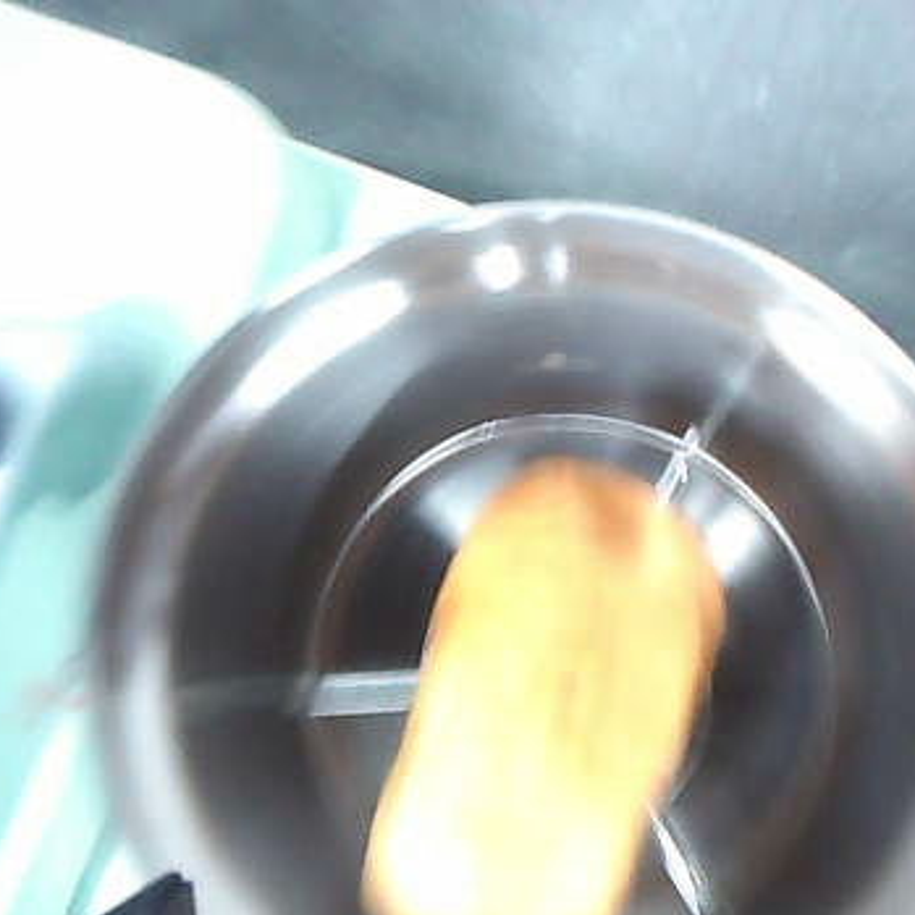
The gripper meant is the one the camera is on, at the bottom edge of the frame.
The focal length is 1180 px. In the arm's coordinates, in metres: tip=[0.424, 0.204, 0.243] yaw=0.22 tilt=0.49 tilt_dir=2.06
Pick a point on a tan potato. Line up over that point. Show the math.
Tan potato: at (538, 727)
Going straight down, the gripper lands at: (630, 847)
Gap right in the image ≈ -0.015 m
Gap up in the image ≈ 0.020 m
Image right, in the arm's axes = (cos(yaw), sin(yaw)) = (cos(0.22), sin(0.22)) = (0.976, 0.218)
Image up, in the arm's axes = (-sin(yaw), cos(yaw)) = (-0.218, 0.976)
Move = gap right × image right + gap up × image up = -0.015 × (0.976, 0.218) + 0.020 × (-0.218, 0.976) = (-0.019, 0.016) m
Target = tip + move = (0.424, 0.204) + (-0.019, 0.016) = (0.405, 0.220) m
Distance to move = √((-0.019)² + 0.016²) = 0.025 m
Lined up before the move (within 0.02 m)? 0.025 ≥ 0.02, so no
